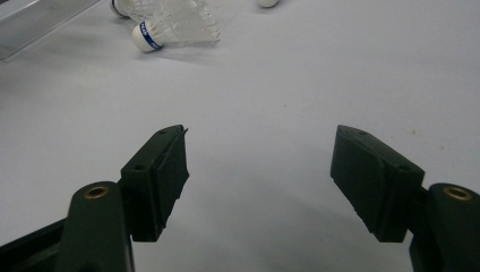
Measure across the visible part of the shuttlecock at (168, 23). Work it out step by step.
True span ≈ 7.5 cm
Opposite edges: (134, 29), (213, 17)
Span in the image = √((213 - 134)² + (29 - 17)²) = 80 px
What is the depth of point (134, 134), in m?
0.173
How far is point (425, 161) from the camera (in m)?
0.124
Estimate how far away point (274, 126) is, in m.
0.155
